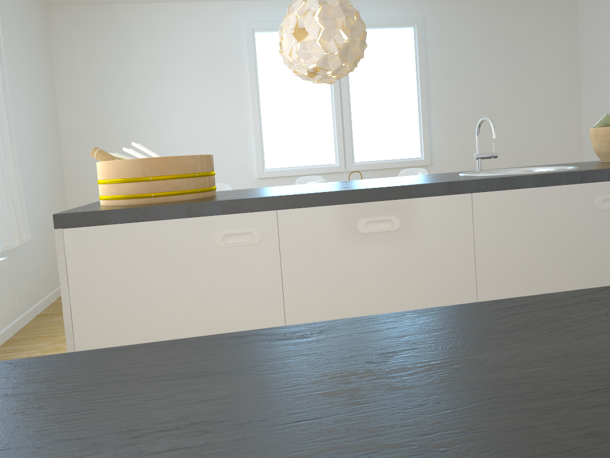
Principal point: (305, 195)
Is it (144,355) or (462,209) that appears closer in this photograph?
(144,355)

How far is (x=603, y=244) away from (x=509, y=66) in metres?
4.67

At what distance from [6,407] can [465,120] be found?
5.99 m

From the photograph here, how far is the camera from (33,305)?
4.05 metres

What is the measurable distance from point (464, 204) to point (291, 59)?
2326 mm

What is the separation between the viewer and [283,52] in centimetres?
384

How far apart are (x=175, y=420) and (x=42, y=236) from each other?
15.5 ft

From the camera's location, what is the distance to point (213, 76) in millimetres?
5350

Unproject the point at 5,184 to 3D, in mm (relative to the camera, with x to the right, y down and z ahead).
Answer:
(-1927, -72, 3394)

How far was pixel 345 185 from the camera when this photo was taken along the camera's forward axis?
1.82 meters

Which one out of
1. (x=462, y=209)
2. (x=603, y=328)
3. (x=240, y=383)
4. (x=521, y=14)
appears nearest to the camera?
(x=240, y=383)

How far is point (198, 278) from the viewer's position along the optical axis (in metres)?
1.48

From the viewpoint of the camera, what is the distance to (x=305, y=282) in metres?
1.54

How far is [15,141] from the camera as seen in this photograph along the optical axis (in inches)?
147

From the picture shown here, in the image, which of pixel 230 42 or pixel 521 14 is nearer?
pixel 230 42

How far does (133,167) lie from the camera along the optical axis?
1579 mm

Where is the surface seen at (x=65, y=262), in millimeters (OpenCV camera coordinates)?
(-646, 180, 1422)

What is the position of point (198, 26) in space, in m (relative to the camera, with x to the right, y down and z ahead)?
(-1.07, -1.70, 5.30)

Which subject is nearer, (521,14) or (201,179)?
(201,179)

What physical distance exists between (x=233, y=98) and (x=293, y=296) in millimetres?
4133

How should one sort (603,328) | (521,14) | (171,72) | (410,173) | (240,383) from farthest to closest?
1. (521,14)
2. (171,72)
3. (410,173)
4. (603,328)
5. (240,383)

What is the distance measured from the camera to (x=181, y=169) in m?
1.62

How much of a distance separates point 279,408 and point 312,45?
347 cm
